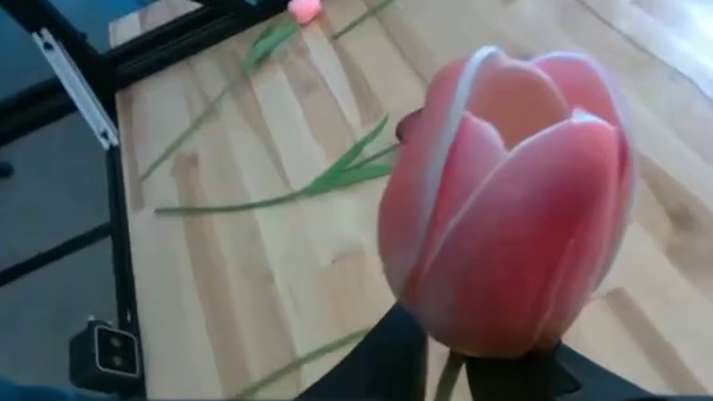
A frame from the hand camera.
- Need the vertical delta between the gripper's pointing axis and the bloom seen at column 503, row 202 in end-effector coordinates. Give it in cm. Just the number. Positive means down.
= -3.6
- For this image, determine the depth of the bloom seen at column 503, row 202. Give it in cm. Just the number.
= 7.0
